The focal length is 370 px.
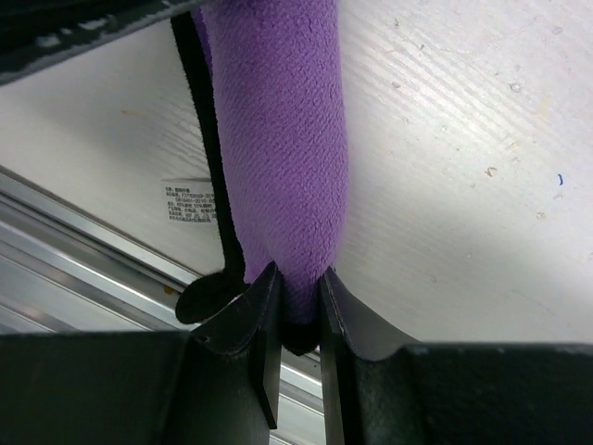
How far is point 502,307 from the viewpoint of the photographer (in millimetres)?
181

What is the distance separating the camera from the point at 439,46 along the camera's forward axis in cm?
14.8

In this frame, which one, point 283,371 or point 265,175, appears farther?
point 283,371

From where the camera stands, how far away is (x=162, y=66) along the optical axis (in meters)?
0.157

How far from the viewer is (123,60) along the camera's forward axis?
0.158 meters

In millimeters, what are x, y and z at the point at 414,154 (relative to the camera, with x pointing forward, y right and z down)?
(162, 49, -33)

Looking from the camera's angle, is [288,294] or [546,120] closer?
[288,294]

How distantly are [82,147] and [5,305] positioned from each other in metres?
0.103

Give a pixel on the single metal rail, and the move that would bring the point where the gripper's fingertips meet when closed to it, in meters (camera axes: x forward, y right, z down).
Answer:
(83, 250), offset (0.037, -0.112, -0.006)

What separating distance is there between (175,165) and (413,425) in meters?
0.162

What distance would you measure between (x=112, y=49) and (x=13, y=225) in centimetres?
10.4

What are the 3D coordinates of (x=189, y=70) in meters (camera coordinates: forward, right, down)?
(0.156, -0.049, -0.068)

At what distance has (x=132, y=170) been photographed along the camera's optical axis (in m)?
0.172

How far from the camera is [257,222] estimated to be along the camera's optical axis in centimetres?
13.1

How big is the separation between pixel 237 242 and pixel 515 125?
135 mm

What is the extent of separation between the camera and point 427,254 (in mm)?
175

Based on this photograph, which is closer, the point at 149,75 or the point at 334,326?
the point at 334,326

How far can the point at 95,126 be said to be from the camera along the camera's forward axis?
167mm

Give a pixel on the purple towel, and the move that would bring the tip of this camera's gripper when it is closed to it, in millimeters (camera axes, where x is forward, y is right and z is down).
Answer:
[279, 139], offset (-27, -7, -48)
